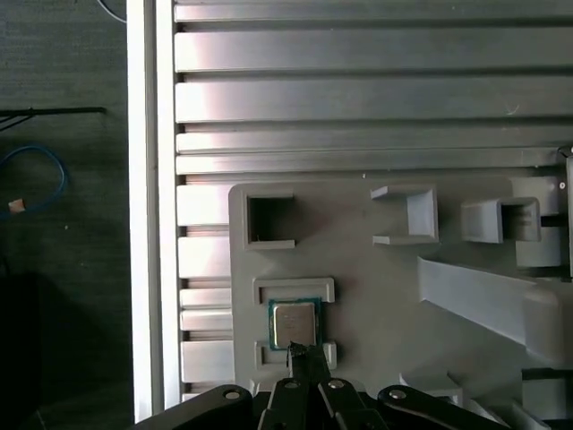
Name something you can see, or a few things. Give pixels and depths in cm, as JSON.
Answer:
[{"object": "grey holder plate", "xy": [376, 296], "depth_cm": 26.6}, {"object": "cpu", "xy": [295, 325], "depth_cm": 25.0}]

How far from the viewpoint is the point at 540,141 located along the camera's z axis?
27.8cm

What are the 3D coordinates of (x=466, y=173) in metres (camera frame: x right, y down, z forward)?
(0.141, -0.036, 0.276)

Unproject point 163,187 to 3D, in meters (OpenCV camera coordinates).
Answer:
(-0.095, -0.024, 0.272)

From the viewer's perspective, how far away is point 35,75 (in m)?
1.11

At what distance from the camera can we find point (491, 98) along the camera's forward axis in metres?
0.28

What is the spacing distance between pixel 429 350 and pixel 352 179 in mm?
142

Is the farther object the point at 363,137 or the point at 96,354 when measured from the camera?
the point at 96,354

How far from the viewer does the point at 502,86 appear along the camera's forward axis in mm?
278

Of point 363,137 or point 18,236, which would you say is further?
point 18,236

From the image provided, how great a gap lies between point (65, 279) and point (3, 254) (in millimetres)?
211

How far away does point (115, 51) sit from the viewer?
1113 mm

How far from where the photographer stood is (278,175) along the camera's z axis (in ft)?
0.90

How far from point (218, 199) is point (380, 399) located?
0.648 feet

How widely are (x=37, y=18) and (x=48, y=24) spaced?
4.1cm

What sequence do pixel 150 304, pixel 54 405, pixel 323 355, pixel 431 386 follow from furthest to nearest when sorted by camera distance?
pixel 54 405, pixel 150 304, pixel 431 386, pixel 323 355

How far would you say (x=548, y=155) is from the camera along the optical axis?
0.28 m

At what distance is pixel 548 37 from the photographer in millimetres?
278
